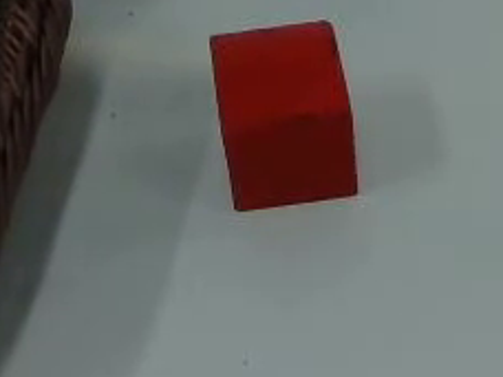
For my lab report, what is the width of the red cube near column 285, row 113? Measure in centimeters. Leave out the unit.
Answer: 5
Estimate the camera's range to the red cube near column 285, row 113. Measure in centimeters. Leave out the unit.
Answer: 48
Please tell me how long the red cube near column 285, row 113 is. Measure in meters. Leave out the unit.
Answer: 0.07
